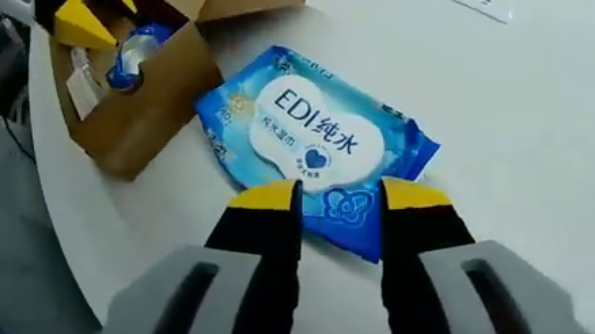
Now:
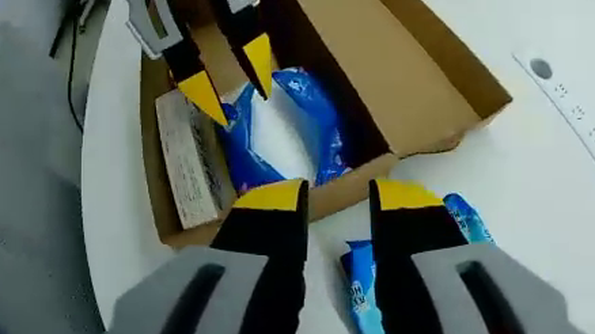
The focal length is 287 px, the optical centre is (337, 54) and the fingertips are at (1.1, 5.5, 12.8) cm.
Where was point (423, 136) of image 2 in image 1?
[228, 12]
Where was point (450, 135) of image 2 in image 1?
[258, 9]
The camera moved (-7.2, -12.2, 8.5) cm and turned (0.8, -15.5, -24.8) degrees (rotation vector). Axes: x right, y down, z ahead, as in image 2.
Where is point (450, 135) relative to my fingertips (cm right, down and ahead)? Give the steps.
Same point in image 1: (258, 9)
Lens distortion: too large to triangulate
Depth by eye ≈ 21.0 cm
Right of the camera ≈ 9.0 cm
Down from the camera ≈ 6.4 cm
From the fingertips = (right, down, depth) − fingertips = (9.0, 6.4, 21.0) − (1.1, 5.5, 12.8) = (7.9, 0.9, 8.2) cm
Is that point where the fingertips would close? no
